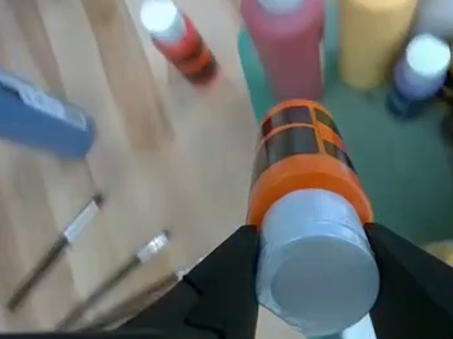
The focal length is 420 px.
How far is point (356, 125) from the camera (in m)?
0.36
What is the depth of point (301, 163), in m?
0.11
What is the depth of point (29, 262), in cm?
38.2
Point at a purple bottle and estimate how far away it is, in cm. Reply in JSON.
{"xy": [420, 70], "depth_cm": 26.3}
